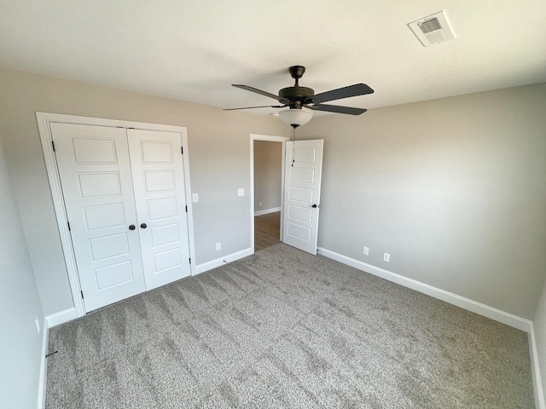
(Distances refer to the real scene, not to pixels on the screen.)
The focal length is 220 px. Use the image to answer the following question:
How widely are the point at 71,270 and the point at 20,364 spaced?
1.19m

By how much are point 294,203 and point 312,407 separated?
2984 millimetres

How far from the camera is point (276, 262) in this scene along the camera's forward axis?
368 cm

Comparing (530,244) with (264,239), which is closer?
(530,244)

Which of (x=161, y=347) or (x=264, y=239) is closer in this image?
(x=161, y=347)

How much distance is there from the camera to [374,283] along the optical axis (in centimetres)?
309

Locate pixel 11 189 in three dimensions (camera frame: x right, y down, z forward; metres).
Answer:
(-2.20, -0.13, 1.83)

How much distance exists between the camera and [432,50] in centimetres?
145

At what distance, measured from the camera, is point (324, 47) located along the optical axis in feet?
4.68

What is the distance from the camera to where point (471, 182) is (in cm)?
240

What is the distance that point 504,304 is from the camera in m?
2.36

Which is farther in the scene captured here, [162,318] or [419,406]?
[162,318]

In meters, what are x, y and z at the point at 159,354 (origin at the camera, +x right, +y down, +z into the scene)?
(-1.00, 1.33, 1.93)

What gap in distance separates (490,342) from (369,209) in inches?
72.4

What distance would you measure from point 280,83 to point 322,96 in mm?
751

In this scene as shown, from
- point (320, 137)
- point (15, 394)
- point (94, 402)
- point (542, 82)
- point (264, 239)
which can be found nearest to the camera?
point (15, 394)

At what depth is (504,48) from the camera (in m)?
1.41

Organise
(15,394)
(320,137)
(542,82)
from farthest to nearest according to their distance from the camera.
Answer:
(320,137)
(542,82)
(15,394)

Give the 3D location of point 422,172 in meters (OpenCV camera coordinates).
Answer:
(1.88, -0.40, 2.72)

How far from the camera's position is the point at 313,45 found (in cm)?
141

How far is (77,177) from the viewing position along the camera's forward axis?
2.19 meters

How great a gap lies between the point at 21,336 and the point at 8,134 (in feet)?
5.44

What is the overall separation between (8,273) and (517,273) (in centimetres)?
433
